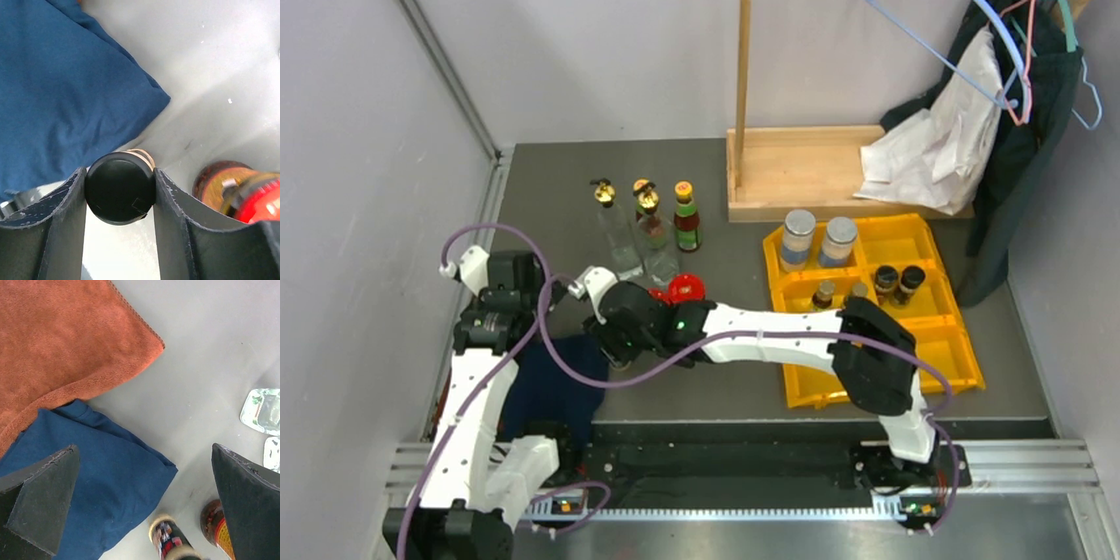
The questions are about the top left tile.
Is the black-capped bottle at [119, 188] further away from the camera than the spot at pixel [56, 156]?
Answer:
No
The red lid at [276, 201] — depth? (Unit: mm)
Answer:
Close to 105 mm.
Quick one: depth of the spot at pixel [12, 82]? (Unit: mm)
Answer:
About 191 mm.
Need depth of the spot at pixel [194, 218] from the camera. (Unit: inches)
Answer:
2.9 in.
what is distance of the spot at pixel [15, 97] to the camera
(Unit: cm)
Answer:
It's about 19.2 cm away.
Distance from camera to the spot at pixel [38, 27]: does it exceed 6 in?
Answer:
Yes
